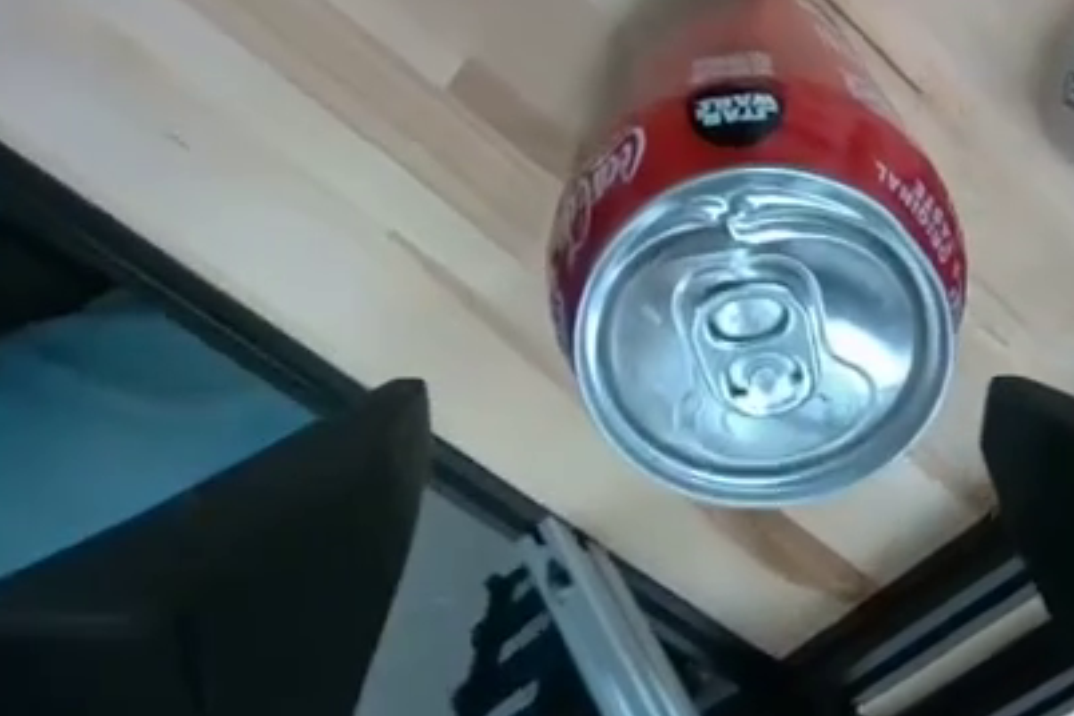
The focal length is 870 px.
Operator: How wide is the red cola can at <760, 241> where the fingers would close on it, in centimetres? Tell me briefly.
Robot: The red cola can at <760, 241> is approximately 6 cm in width.
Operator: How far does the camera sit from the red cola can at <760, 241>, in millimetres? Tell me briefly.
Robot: The red cola can at <760, 241> lies at roughly 114 mm from the camera.
